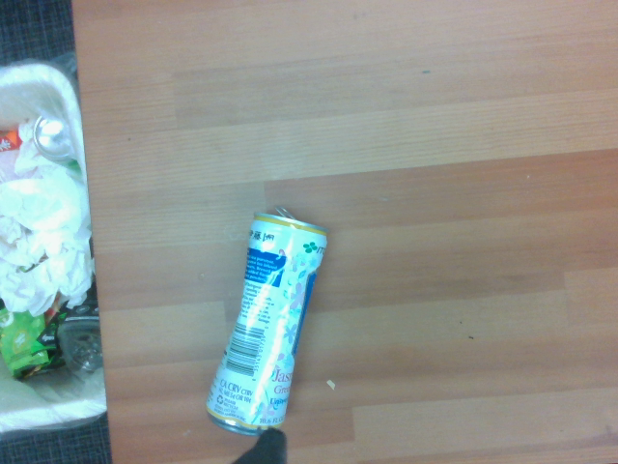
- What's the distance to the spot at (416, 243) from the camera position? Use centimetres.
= 41.5
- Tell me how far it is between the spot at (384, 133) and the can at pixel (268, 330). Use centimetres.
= 16.5
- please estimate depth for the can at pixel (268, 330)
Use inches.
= 15.0
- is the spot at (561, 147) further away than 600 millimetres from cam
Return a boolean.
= False
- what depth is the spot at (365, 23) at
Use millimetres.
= 431
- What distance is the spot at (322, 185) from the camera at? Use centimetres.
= 41.6
